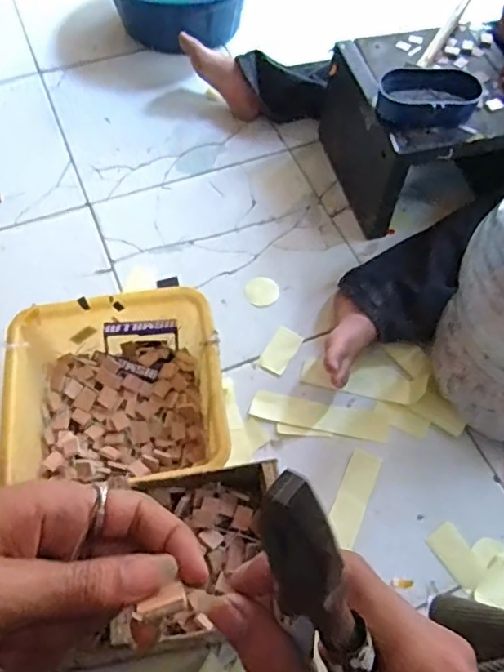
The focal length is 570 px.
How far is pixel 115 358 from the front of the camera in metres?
0.844

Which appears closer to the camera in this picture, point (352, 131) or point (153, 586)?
point (153, 586)

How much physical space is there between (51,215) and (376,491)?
70.9 centimetres

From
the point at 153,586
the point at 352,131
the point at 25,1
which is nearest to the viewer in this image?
the point at 153,586

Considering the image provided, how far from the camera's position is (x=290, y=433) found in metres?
0.835

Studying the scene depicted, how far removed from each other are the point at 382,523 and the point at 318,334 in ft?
0.966

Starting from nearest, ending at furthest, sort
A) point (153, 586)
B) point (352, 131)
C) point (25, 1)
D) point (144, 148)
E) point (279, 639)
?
1. point (279, 639)
2. point (153, 586)
3. point (352, 131)
4. point (144, 148)
5. point (25, 1)

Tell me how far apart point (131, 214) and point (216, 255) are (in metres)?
0.172

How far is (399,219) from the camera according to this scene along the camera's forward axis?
1.024 metres

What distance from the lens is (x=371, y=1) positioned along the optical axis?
136.3 centimetres

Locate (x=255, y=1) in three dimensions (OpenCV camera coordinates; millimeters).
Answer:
(8, -806, 1358)

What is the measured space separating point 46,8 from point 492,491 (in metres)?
1.300

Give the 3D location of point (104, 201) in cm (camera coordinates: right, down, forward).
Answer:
(-26.4, -24.2, 102.7)

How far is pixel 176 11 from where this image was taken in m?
1.141

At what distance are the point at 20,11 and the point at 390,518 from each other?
4.143 ft

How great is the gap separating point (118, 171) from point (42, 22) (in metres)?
0.459

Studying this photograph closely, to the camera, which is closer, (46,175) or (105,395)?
(105,395)

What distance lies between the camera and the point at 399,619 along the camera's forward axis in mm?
203

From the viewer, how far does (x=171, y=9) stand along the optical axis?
1.141 m

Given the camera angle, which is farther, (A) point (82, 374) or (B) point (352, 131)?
(B) point (352, 131)

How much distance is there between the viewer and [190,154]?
3.504 ft

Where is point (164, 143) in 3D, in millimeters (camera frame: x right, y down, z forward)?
(-166, -367, 1083)

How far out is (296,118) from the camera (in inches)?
44.03
